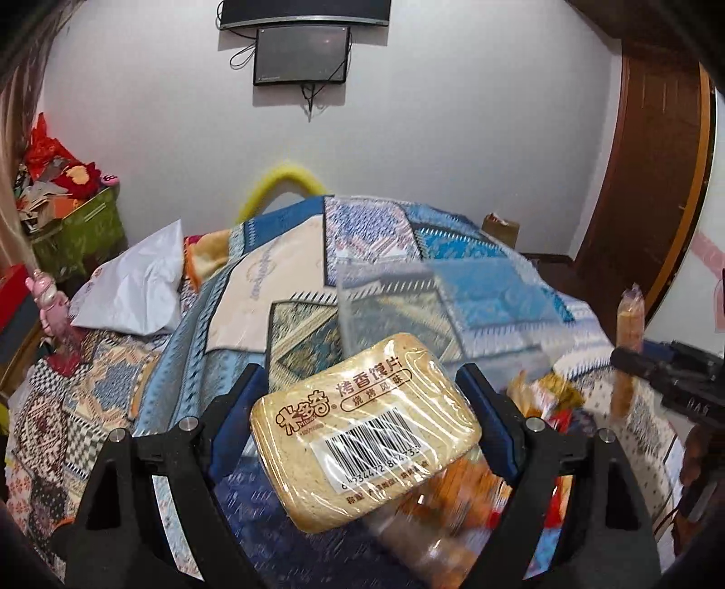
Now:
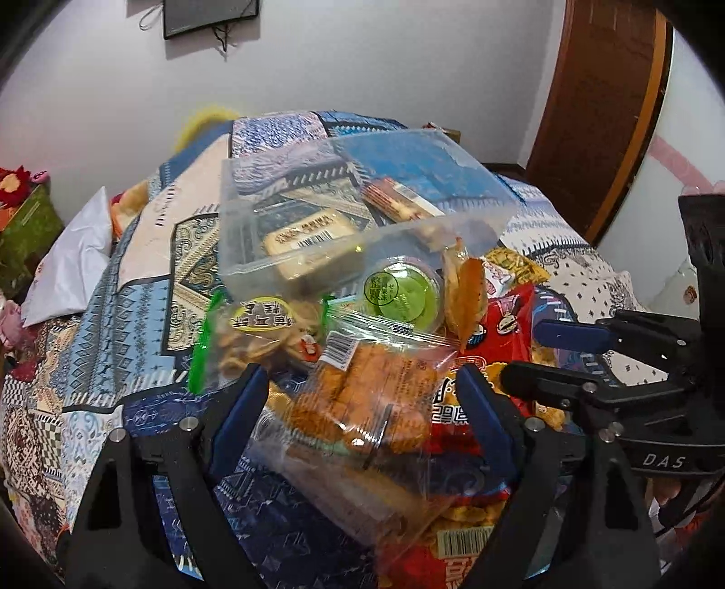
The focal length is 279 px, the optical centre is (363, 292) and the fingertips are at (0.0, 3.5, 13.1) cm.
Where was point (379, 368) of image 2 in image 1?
[465, 474]
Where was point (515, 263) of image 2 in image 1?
[560, 389]
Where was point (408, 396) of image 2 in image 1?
[481, 492]
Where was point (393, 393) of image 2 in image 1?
[472, 490]
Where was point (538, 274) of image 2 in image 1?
[576, 399]
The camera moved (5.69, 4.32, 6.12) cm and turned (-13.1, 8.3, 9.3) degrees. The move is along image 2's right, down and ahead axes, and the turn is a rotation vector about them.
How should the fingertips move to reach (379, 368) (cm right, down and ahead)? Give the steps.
In image 1: (465, 474)
Lens distortion: too large to triangulate
Depth by eye ~ 13.3 cm
Right of the camera = (x - centre x) * depth / focal length = (379 - 363) * 13.3 / 279 = 0.8 cm
Down from the camera = (y - centre y) * depth / focal length = (368 - 292) * 13.3 / 279 = 3.6 cm
From the fingertips = (right, down, depth) - fingertips = (0.8, 3.6, 13.3) - (0.0, 3.5, 13.1) = (0.8, 0.1, 0.2) cm
Between the fingers? yes
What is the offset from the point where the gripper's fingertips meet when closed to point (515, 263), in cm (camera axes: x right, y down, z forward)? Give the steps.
In image 1: (560, 389)
Lens distortion: too large to triangulate
Depth by eye ~ 23.5 cm
Right of the camera ~ 14.3 cm
Down from the camera ~ -2.8 cm
From the fingertips = (right, down, depth) - fingertips = (14.3, -2.8, 23.5) - (0.0, 3.5, 13.1) = (14.3, -6.3, 10.4) cm
Between the fingers? no
